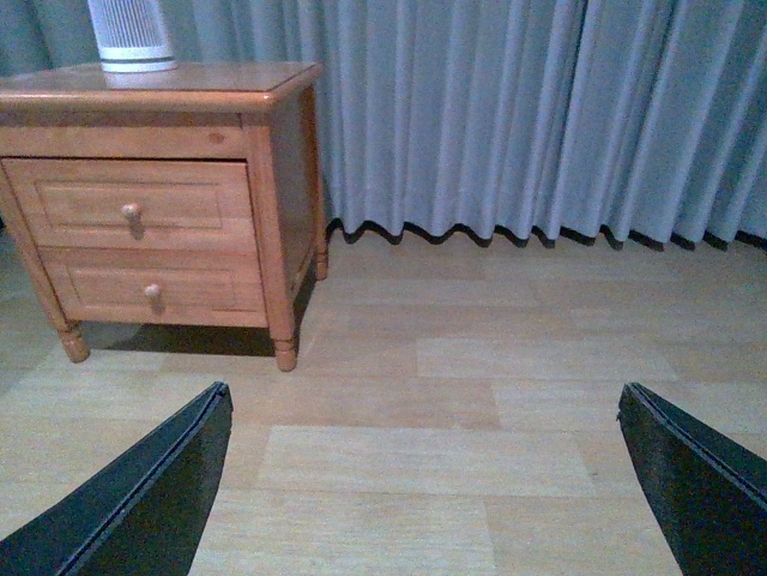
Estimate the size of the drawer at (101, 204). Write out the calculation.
True size ≈ 35.4 cm
Edges: (20, 203), (250, 207)
Apparent size = √((250 − 20)² + (207 − 203)²) = 230 px
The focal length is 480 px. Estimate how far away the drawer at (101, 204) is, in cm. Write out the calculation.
Depth = focal length × true size / apparent size = 480 × 35.4 / 230 = 73.9 cm
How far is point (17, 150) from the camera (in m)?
0.683
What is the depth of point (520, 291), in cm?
117.5
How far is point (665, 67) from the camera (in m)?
0.932
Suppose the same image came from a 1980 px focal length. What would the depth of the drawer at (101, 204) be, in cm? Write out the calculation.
Depth = focal length × true size / apparent size = 1980 × 35.4 / 230 = 304.7 cm
